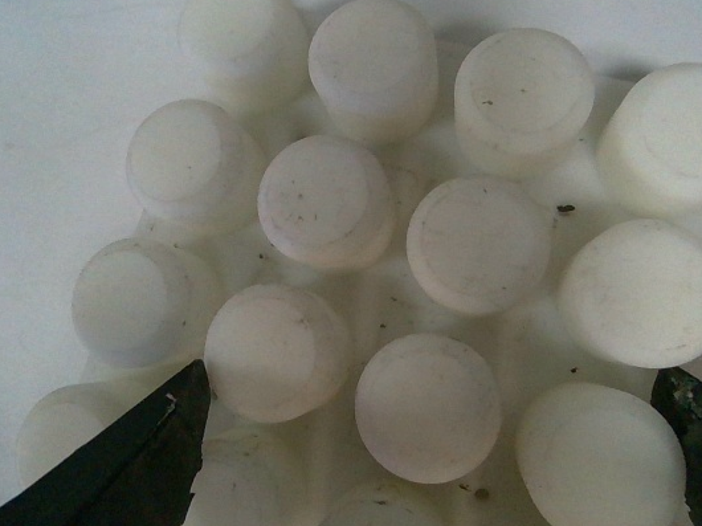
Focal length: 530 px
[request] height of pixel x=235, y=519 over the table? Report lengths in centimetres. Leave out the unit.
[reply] 2.6
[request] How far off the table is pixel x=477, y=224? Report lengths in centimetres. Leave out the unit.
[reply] 2.6
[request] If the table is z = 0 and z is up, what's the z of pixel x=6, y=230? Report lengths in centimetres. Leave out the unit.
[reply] 0.0
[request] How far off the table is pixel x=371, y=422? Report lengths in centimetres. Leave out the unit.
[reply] 2.6
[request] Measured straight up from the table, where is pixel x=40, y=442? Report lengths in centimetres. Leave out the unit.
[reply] 2.5
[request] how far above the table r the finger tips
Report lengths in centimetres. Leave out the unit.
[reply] 1.5
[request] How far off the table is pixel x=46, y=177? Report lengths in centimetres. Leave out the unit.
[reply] 0.0
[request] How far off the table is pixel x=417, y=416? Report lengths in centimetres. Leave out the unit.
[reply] 2.6
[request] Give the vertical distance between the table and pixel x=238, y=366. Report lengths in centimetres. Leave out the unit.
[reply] 2.7
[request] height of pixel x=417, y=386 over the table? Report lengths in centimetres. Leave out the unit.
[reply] 2.6
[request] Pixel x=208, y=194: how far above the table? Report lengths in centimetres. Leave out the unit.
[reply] 2.5
